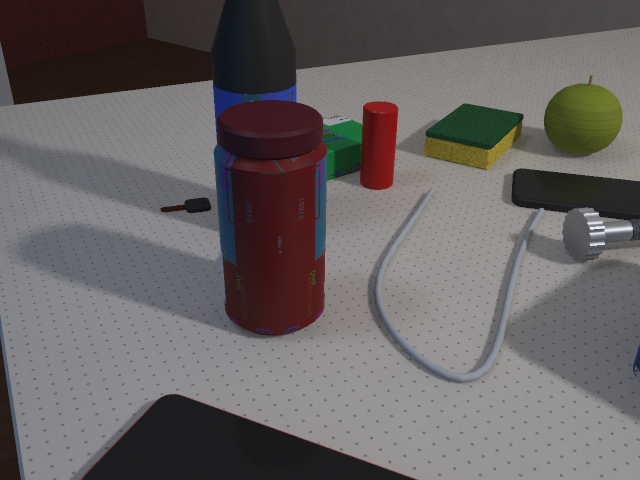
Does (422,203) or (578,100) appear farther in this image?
(578,100)

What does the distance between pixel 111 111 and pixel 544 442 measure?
0.614 m

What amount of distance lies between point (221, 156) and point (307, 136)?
1.94 inches

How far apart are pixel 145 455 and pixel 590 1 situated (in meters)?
2.690

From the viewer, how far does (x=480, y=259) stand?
0.495m

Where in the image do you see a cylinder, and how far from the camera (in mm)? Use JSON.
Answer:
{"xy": [378, 145], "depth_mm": 576}

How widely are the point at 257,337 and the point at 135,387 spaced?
0.078m

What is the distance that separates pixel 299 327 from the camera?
0.408m

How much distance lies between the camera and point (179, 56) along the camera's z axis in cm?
388.9

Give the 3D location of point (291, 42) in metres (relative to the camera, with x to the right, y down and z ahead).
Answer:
(-0.020, -0.137, 0.466)

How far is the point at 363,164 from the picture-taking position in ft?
1.945

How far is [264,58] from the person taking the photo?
0.449 m

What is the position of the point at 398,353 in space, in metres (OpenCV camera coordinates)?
(0.047, 0.068, 0.400)

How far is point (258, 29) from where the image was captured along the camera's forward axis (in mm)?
445

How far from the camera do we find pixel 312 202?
374 mm

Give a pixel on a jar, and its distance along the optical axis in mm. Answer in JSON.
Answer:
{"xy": [272, 214], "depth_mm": 365}

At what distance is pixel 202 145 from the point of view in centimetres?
68.5

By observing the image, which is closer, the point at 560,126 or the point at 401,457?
the point at 401,457

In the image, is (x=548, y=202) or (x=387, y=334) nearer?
(x=387, y=334)
